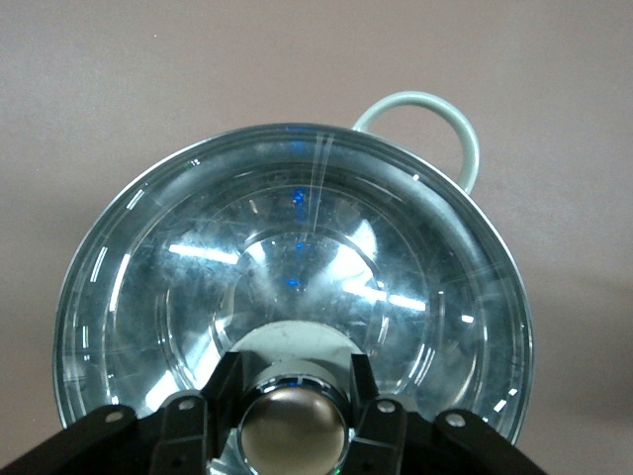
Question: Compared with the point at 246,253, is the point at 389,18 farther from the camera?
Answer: yes

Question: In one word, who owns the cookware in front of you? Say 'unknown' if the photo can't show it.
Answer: Unknown

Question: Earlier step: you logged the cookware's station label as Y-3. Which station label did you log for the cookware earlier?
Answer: Station label Y-3

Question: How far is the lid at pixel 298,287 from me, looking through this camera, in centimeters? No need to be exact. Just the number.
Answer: 20

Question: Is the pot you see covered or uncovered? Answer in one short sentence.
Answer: The pot is covered.

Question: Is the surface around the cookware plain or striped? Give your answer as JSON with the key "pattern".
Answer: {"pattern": "plain"}

